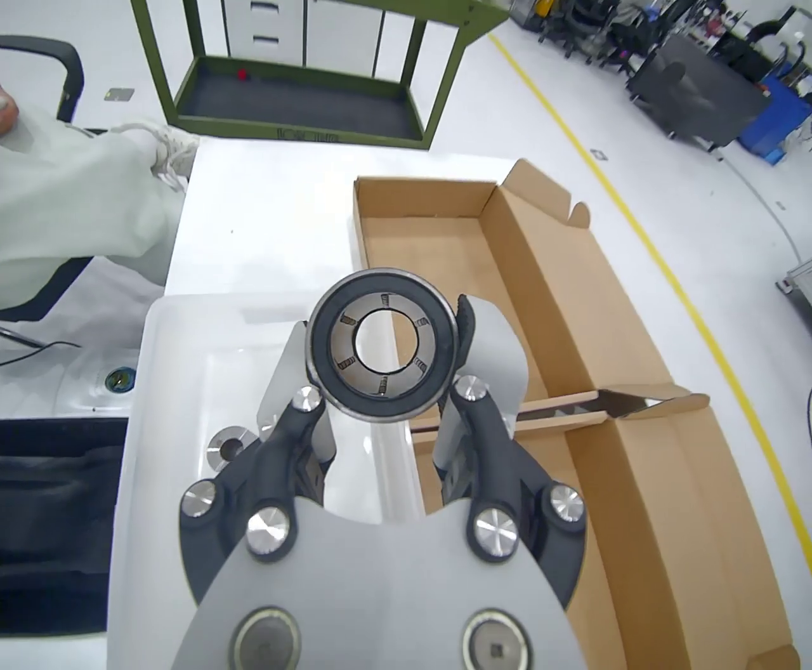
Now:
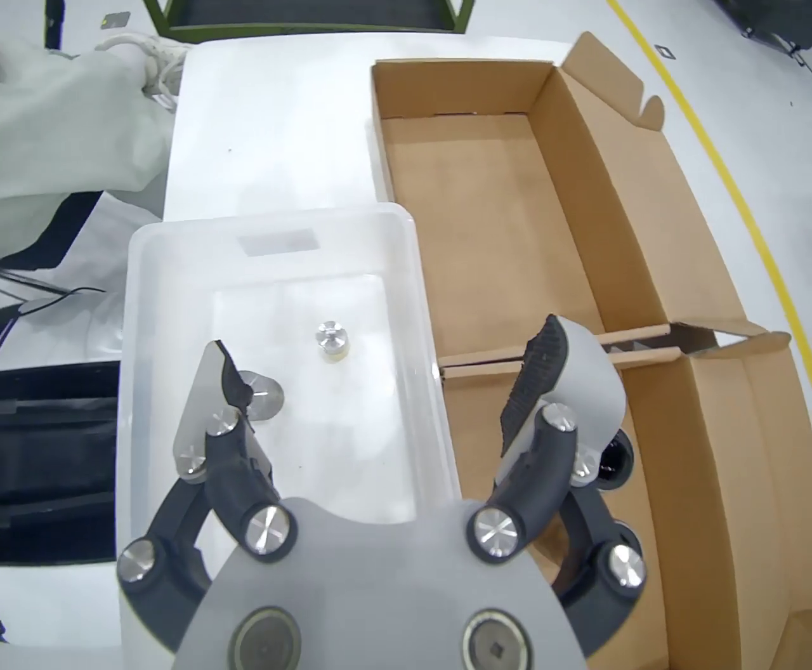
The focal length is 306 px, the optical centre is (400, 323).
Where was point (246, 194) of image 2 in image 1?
[243, 271]
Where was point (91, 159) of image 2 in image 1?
[101, 230]
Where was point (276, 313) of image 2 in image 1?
[263, 376]
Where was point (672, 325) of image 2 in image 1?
[600, 391]
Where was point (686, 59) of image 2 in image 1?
[617, 160]
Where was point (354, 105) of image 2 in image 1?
[340, 202]
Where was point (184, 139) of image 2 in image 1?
[191, 221]
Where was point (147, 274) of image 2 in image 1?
[158, 340]
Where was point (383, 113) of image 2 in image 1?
[362, 214]
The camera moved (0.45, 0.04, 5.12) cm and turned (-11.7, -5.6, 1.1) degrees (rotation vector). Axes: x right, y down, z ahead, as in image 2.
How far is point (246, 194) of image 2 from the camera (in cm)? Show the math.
Match in image 1: (243, 271)
Lens distortion: small
With the camera's turn undone = (243, 271) rotated by (11.7, 5.6, -1.1) degrees = (270, 210)
Shift in x = 270 − 246 = 24 px
Pixels from centre = 270 − 400 = -130 px
Depth = (focal length × move right − pixels from centre × move ahead) ÷ shift = (306 × 0.45 − (-130) × 5.12) ÷ 24 = (137.7 − (-665.6)) ÷ 24 = 803.3 ÷ 24 = 33.5 cm
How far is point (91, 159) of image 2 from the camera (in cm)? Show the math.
Match in image 1: (101, 230)
Lens distortion: too large to triangulate
Estimated depth ≈ 31.7 cm
